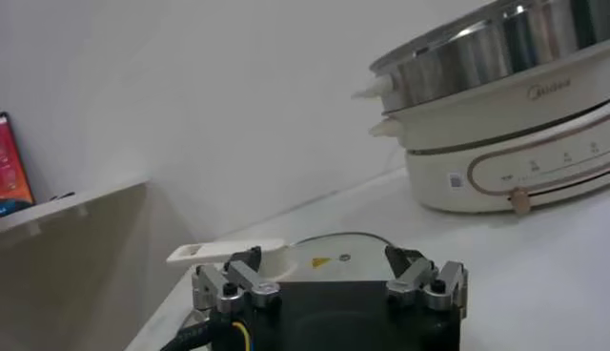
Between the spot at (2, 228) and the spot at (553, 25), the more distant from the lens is the spot at (2, 228).
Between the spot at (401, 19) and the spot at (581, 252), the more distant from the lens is the spot at (401, 19).
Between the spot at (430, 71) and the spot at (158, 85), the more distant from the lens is the spot at (158, 85).
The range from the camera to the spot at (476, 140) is 0.334 metres.
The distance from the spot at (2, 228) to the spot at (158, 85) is 0.432 metres.
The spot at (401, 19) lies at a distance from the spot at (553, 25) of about 0.479 metres.
